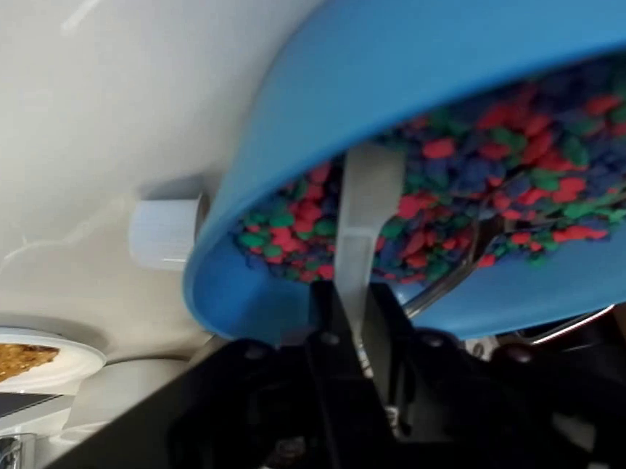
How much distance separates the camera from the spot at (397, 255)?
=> 198 millimeters
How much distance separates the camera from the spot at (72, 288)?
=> 290 millimeters
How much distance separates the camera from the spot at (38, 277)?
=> 273 millimeters
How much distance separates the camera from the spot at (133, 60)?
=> 159 millimeters
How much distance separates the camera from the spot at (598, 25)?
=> 78 millimeters
